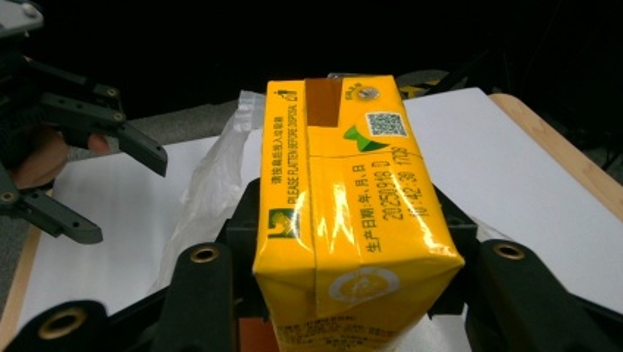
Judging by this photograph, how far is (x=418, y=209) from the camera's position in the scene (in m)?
0.07

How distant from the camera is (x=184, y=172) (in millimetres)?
324

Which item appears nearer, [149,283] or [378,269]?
[378,269]

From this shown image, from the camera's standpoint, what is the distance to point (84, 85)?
0.714ft

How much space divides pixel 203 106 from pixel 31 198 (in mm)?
1292

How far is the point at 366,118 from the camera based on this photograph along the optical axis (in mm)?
89

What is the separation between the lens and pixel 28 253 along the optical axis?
27.8cm

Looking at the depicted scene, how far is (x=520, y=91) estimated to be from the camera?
123.8 cm

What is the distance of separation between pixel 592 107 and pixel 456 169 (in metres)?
1.30

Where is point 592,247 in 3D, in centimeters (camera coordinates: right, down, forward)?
(24.5, 6.2, 27.5)

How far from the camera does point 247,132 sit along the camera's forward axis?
0.18m

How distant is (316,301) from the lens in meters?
0.07

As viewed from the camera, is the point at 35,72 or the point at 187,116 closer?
the point at 35,72

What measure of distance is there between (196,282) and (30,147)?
0.24 m

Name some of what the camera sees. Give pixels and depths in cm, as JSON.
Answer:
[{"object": "yellow drink carton", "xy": [346, 213], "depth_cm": 6.9}]

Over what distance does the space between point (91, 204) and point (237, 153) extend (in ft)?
0.63

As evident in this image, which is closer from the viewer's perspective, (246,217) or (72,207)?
(246,217)

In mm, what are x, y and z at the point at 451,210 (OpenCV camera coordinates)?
(35, 9, 80)
